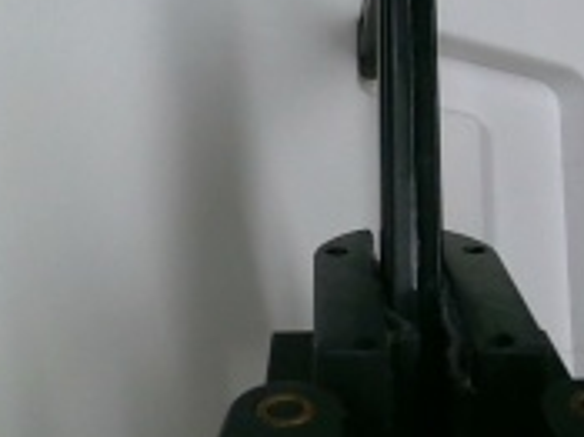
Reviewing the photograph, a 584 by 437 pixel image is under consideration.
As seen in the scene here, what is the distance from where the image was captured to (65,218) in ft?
0.58

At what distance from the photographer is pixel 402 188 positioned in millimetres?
89

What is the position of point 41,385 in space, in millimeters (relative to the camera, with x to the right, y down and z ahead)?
(-56, 38, 167)

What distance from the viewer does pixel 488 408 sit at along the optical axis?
0.07m

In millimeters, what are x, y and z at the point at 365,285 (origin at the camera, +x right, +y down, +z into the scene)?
(9, 8, 89)

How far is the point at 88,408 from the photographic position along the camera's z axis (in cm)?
17.0

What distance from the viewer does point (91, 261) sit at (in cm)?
17.8

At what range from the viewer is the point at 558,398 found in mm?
69

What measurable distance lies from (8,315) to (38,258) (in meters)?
0.01

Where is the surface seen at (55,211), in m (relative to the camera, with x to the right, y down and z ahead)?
(-0.056, -0.001, 0.177)

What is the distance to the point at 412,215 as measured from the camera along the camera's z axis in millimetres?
89

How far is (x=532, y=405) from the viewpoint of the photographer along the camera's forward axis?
7.3 centimetres

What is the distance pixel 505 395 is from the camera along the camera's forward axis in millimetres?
73
